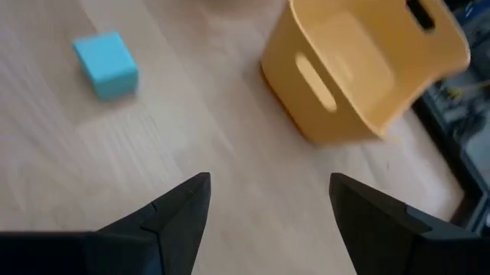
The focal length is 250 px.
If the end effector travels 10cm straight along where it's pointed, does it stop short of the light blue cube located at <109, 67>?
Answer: No.
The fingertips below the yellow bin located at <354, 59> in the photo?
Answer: Yes.
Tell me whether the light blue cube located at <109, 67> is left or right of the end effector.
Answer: left
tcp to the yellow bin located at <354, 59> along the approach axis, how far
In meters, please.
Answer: The yellow bin located at <354, 59> is 0.221m ahead.
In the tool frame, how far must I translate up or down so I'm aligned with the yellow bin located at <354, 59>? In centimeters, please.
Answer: It's 4.0cm up in the gripper's frame.
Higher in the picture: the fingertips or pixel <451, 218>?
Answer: The fingertips are higher in the picture.
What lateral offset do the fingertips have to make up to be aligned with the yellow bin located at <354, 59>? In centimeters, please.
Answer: Approximately 12.1cm right.
